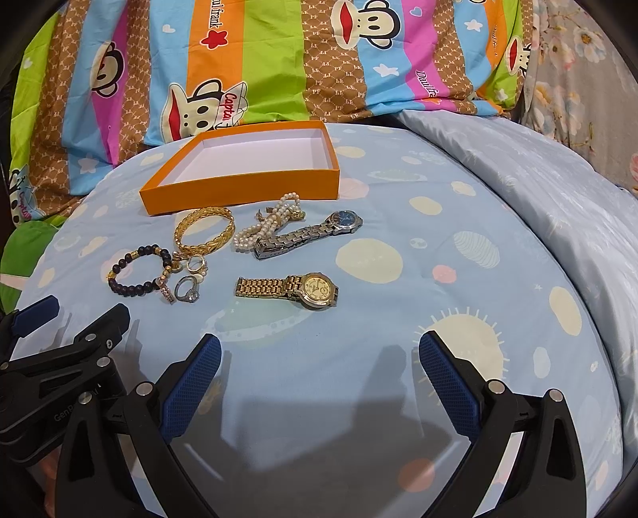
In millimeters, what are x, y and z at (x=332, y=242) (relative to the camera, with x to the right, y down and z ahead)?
(9, -20, 191)

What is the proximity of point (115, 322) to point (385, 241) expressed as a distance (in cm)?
20.2

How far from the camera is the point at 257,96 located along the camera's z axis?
45.4 cm

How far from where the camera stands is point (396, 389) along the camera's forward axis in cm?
11.6

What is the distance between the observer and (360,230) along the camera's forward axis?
0.202 meters

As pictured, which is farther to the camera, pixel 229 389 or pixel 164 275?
pixel 164 275

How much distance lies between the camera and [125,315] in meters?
0.121

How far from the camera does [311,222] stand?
20.9cm

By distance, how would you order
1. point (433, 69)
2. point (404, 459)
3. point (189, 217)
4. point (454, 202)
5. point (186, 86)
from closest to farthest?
point (404, 459)
point (189, 217)
point (454, 202)
point (186, 86)
point (433, 69)

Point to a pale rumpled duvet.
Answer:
(558, 207)

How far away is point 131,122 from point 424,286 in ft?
2.362

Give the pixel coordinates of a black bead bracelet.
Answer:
[138, 271]

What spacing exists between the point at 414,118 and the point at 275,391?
1.743ft

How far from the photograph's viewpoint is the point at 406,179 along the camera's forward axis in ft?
0.896

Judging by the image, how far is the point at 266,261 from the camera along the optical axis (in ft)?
0.581

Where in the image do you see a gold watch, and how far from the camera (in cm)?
(289, 289), 14.9 cm

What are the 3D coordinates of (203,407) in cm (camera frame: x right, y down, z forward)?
(-6.3, 7.5, 10.6)

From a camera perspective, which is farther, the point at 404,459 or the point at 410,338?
the point at 410,338

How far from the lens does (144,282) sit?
0.163 metres

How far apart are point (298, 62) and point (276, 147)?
0.315 meters

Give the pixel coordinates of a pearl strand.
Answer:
(265, 227)

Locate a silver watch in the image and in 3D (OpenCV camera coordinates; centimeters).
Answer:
(309,235), at (-0.8, -2.5, 18.8)

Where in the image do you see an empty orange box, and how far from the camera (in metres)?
[243, 195], 0.221 metres
